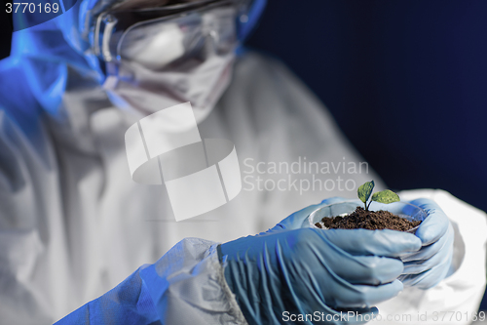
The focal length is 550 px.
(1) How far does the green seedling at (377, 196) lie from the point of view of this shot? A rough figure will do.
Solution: 45 cm.
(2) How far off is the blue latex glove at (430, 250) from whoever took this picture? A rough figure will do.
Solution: 48 cm.
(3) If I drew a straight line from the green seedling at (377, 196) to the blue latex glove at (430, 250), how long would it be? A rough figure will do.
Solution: 8 cm.
